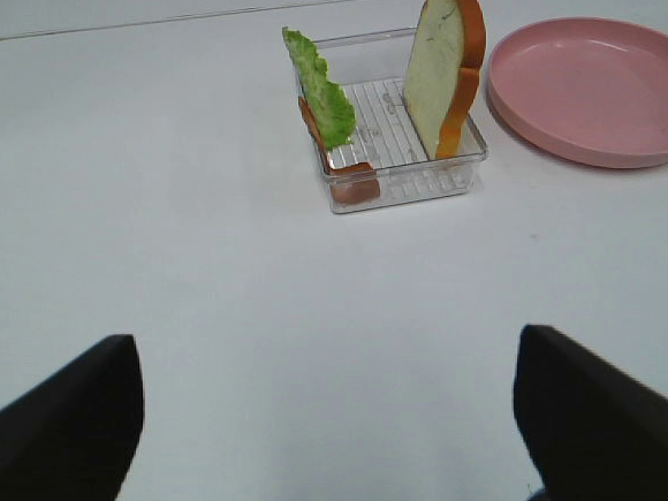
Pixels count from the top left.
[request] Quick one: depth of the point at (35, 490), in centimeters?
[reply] 8.0 cm
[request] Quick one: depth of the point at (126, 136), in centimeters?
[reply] 53.4 cm
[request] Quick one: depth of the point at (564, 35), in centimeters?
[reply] 59.8 cm
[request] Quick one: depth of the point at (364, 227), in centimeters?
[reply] 46.4 cm
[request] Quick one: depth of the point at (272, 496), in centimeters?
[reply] 33.9 cm
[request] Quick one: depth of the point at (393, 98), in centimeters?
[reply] 56.7 cm
